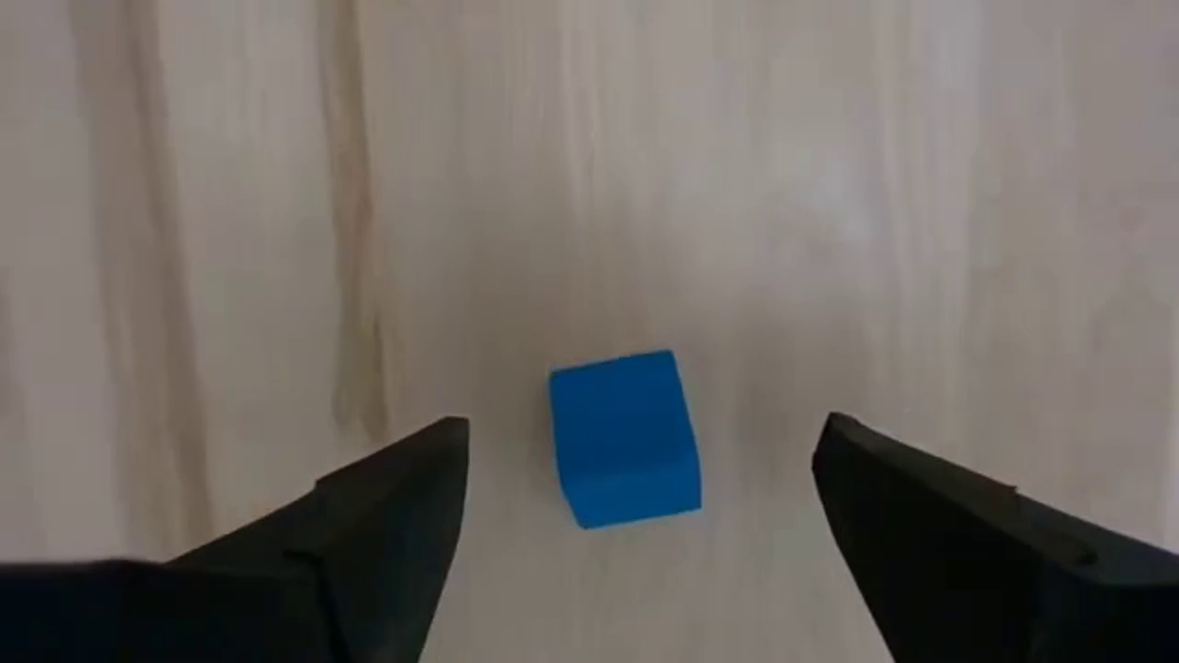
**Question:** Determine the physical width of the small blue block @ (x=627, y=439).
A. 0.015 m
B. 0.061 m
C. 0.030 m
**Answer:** C.

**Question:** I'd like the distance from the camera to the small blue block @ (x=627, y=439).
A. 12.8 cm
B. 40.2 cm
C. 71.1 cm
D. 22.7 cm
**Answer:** A.

